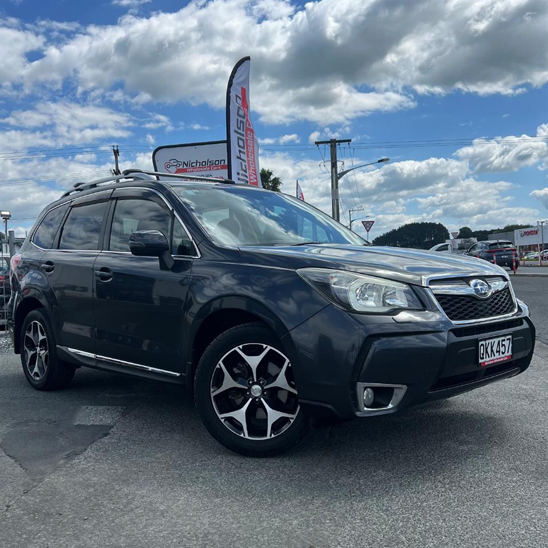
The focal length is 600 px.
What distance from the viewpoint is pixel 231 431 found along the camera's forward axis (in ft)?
11.4

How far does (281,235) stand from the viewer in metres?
4.24

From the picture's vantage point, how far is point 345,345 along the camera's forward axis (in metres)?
3.04

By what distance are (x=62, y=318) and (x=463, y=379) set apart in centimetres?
324

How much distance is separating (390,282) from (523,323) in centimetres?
110

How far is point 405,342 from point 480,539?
3.17 feet

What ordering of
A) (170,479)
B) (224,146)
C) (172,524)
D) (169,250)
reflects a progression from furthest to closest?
(224,146), (169,250), (170,479), (172,524)

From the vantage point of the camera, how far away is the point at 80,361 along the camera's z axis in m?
4.74

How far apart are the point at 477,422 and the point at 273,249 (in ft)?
6.10

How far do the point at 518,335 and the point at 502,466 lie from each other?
0.81 meters

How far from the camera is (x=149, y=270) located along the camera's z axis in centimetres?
404

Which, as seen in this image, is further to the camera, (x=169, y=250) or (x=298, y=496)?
(x=169, y=250)

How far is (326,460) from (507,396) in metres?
2.12

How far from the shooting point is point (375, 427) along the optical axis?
397cm

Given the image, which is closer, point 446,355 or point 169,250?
point 446,355

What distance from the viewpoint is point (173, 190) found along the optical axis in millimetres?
4254

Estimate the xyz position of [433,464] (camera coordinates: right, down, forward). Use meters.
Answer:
(0.87, 1.05, 3.26)

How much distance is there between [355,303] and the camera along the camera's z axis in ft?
10.2

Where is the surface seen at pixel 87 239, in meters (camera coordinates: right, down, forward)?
(-1.54, -0.29, 4.91)

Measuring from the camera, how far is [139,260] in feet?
13.7

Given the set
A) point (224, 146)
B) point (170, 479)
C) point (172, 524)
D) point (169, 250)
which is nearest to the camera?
point (172, 524)

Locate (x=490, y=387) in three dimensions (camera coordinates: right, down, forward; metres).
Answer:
(1.87, 0.98, 5.13)
